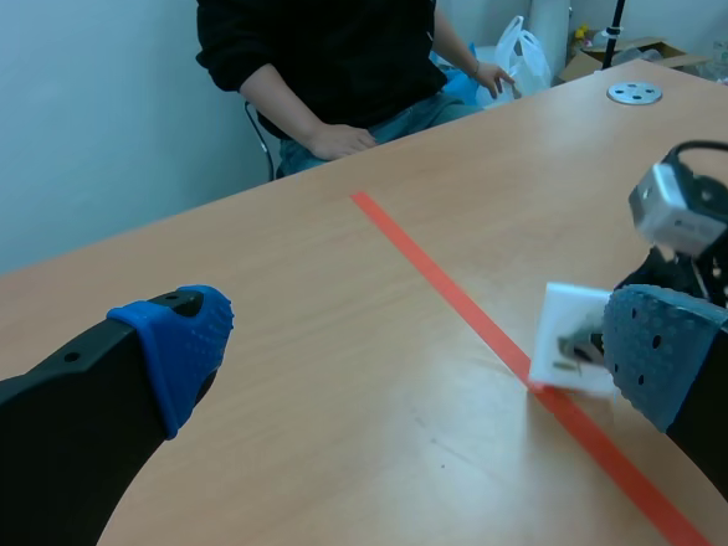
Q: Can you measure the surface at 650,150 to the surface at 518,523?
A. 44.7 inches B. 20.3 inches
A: B
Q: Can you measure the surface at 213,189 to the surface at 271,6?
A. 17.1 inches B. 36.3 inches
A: A
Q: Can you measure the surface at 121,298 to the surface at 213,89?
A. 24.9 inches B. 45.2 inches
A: A
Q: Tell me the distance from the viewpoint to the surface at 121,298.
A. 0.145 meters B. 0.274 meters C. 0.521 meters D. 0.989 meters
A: C
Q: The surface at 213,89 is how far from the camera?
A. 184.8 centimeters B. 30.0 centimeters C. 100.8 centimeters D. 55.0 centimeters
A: C
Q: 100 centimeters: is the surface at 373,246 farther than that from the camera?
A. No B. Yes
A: A
